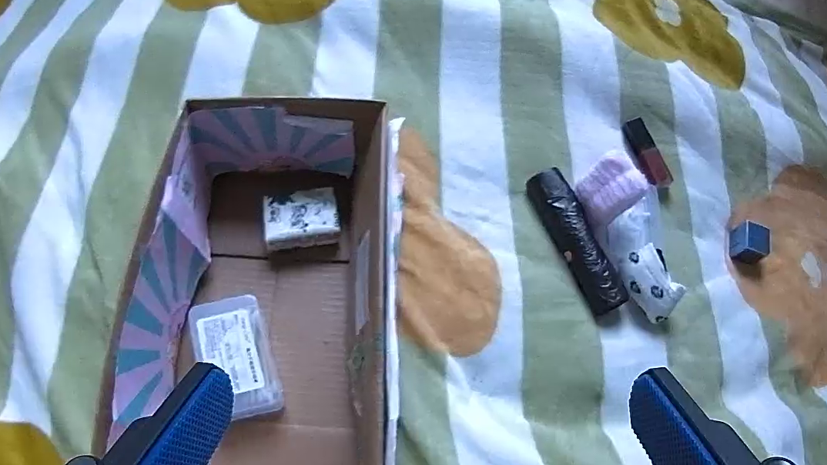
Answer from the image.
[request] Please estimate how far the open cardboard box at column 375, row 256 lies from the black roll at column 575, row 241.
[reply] 21.0 centimeters.
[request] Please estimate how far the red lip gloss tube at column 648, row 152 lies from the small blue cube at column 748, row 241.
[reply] 15.4 centimeters.
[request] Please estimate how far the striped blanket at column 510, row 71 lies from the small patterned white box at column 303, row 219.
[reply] 28.3 centimeters.
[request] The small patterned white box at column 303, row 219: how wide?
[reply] 6.6 centimeters.
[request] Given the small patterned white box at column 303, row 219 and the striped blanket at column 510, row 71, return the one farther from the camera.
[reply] The striped blanket.
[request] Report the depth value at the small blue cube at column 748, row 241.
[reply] 44.3 centimeters.
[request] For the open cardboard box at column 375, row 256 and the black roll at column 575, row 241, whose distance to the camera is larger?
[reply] The black roll.
